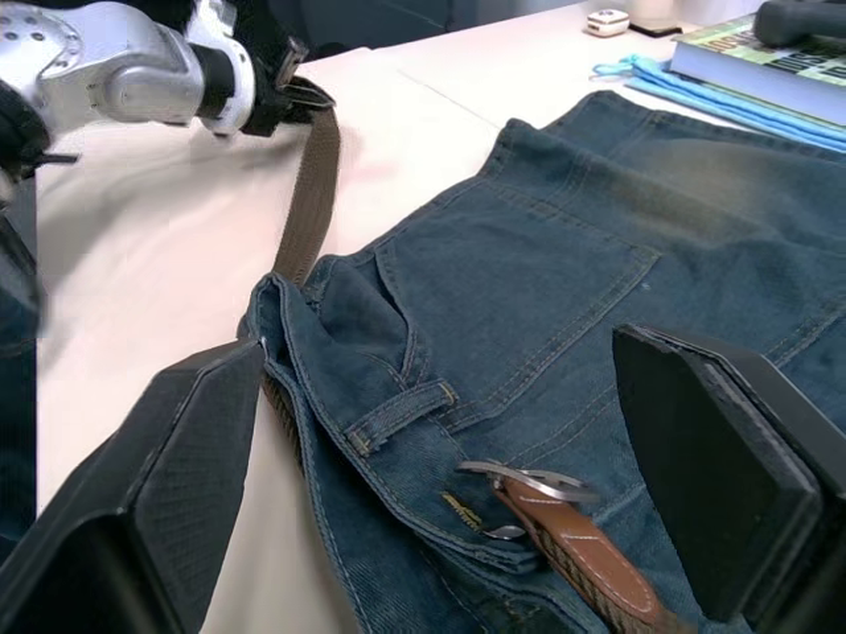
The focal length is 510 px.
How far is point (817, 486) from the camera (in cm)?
5.5
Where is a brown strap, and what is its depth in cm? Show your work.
Location: (579, 551)
Opposite edges: (570, 581), (611, 543)
Size in the image = √((611 − 570)² + (581 − 543)²) = 56 px
Real size ≈ 1.7 cm
Depth = focal length × real size ÷ size in the image = 510 × 1.7 ÷ 56 = 15.5 cm
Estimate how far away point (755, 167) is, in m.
0.40
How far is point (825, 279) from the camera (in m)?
0.29
